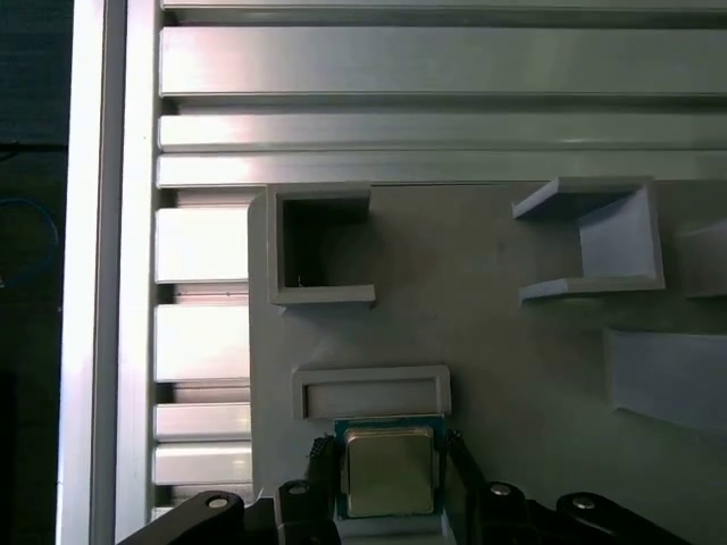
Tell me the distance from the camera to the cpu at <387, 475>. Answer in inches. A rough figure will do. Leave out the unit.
6
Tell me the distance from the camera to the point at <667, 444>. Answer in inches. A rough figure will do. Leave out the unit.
7
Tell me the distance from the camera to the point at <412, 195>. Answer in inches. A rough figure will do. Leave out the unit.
7
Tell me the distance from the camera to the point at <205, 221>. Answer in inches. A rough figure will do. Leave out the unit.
7
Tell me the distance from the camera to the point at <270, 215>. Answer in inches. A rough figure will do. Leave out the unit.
6
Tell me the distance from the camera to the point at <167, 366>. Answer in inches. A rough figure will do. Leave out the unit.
7
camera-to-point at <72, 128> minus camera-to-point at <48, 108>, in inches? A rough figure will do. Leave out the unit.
-34
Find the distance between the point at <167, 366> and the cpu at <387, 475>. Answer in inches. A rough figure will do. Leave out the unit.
4
